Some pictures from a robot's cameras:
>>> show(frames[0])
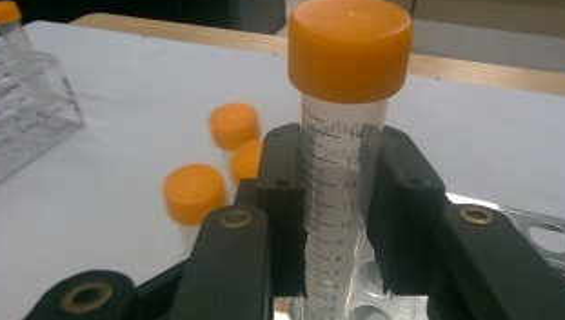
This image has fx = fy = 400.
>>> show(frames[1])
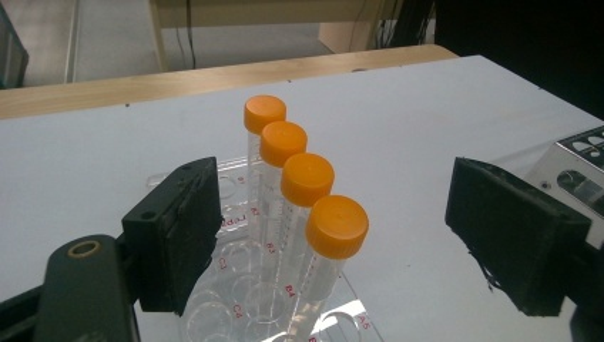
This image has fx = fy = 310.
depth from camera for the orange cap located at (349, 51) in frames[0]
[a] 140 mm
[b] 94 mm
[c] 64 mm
c
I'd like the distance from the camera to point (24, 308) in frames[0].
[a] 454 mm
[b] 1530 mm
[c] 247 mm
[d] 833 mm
c
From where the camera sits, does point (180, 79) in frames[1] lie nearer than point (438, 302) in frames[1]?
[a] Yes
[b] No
b
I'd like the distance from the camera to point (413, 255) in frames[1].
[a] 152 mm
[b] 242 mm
b
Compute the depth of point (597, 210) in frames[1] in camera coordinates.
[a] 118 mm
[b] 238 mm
b
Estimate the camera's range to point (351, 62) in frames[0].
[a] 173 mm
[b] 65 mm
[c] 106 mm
b
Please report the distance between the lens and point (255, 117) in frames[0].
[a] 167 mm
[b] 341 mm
a
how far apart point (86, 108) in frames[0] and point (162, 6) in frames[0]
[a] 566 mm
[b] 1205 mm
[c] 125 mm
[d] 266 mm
b
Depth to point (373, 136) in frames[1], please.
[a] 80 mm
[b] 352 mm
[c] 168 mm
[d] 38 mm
b
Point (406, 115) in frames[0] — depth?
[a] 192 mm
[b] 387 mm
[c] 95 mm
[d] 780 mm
b
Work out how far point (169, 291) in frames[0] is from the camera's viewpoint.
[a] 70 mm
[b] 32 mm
a
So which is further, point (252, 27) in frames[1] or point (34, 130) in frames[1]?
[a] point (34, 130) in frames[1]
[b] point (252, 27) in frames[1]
b
